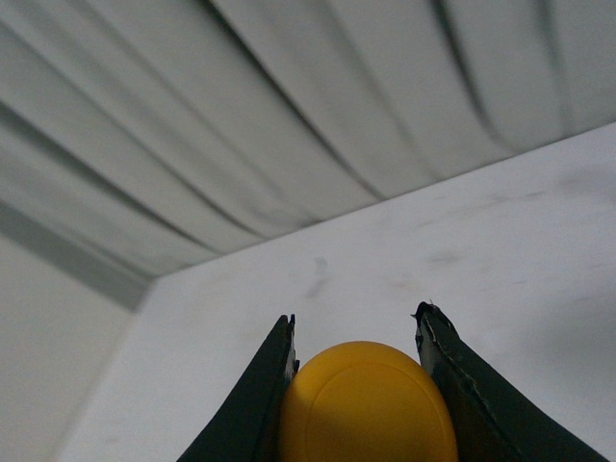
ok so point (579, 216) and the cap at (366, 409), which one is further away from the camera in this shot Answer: Point (579, 216) is more distant.
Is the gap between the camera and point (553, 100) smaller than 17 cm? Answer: no
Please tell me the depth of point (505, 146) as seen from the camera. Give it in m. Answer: Depth: 0.423 m.
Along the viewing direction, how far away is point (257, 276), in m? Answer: Approximately 0.626 m.
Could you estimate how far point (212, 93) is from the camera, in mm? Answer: 417 mm from the camera.
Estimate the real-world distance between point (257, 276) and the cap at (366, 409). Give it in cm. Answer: 56.2 cm
